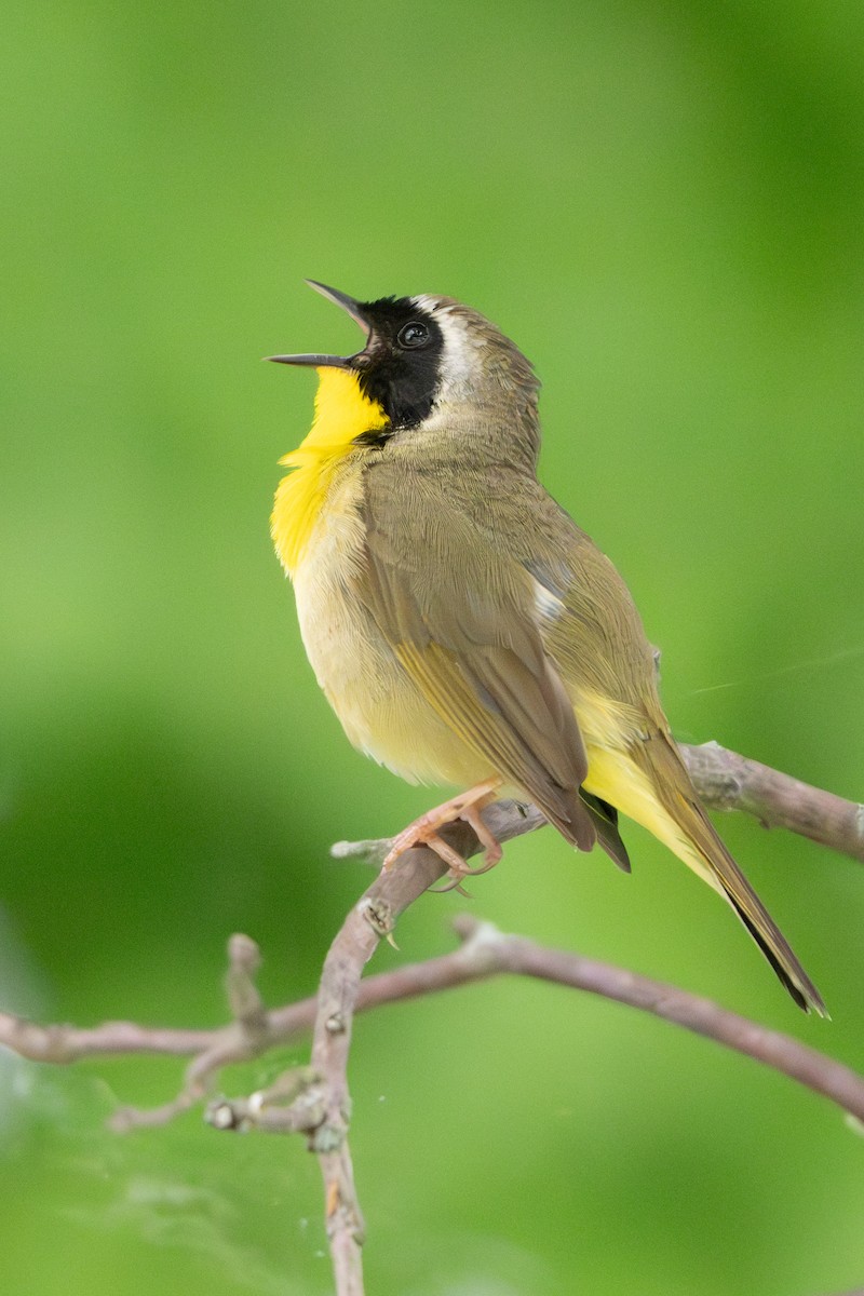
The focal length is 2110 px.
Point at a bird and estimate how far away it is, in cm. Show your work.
Position in the image: (480, 607)
Edges: (309, 280), (817, 1011)
Size in the image = sqrt((817 - 309)^2 + (1011 - 280)^2) = 890 px
Physical size ≈ 11.9 cm
Depth = focal length * physical size / size in the image = 2110 * 11.9 / 890 = 28.2 cm
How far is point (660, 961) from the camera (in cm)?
28.8
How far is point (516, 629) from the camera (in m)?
0.275
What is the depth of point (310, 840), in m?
0.299
